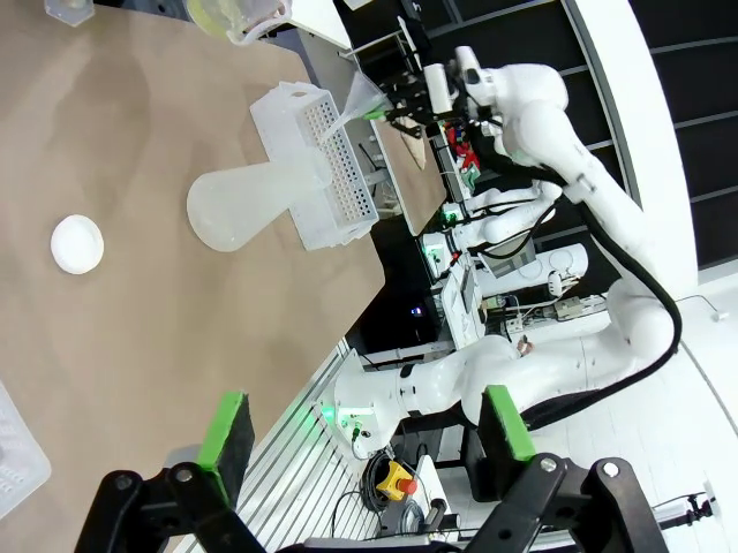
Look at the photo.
Of the small white round cap near (77,244) and the empty-looking frosted conical flask near (249,204), the one with the larger depth is the empty-looking frosted conical flask.
For the spot at pixel (466,287) versus the spot at pixel (354,197), closer to the camera is the spot at pixel (354,197).
The distance from the spot at pixel (393,40) to the empty-looking frosted conical flask near (249,204) is 173 inches.
Measured from the camera, the farther of the spot at pixel (459,482) and the spot at pixel (215,239) is the spot at pixel (459,482).
